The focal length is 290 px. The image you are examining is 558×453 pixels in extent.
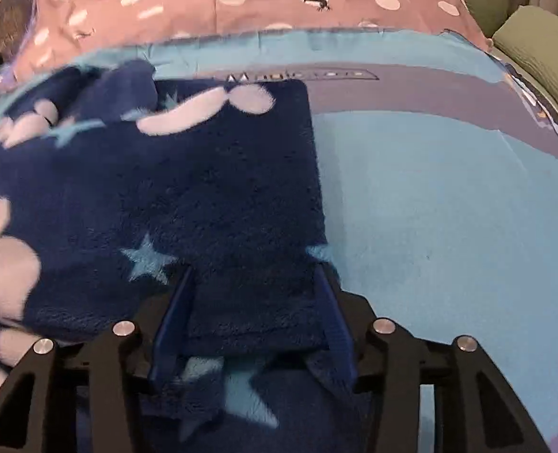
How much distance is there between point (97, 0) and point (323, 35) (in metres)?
0.734

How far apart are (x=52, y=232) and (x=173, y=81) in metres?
0.151

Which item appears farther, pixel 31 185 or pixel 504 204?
pixel 504 204

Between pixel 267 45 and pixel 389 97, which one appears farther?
pixel 267 45

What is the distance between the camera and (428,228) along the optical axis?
5.69 inches

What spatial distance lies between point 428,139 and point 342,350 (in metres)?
0.176

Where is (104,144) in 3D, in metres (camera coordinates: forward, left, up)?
(0.135, 0.095, 0.043)

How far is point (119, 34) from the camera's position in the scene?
0.478 meters

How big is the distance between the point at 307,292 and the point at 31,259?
128 mm

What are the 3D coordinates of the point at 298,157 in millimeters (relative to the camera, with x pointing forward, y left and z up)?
(143, -10, 34)

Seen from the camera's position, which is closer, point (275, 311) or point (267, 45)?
point (275, 311)

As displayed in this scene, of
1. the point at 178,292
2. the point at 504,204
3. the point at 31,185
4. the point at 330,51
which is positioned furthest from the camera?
the point at 330,51

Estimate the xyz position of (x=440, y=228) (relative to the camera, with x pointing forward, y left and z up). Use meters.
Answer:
(0.145, -0.090, -0.003)

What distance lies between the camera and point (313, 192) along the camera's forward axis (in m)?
0.134

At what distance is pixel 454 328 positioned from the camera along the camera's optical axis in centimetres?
11.1

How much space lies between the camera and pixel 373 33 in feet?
1.574

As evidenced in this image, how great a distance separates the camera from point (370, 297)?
124mm

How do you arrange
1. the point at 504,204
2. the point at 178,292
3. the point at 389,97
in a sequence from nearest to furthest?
the point at 178,292, the point at 504,204, the point at 389,97

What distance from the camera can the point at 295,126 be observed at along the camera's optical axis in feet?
0.506

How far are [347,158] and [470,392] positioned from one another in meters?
0.149

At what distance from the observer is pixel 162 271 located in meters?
0.111

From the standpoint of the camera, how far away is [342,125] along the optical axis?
0.644 feet

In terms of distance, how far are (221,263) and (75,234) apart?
0.235ft
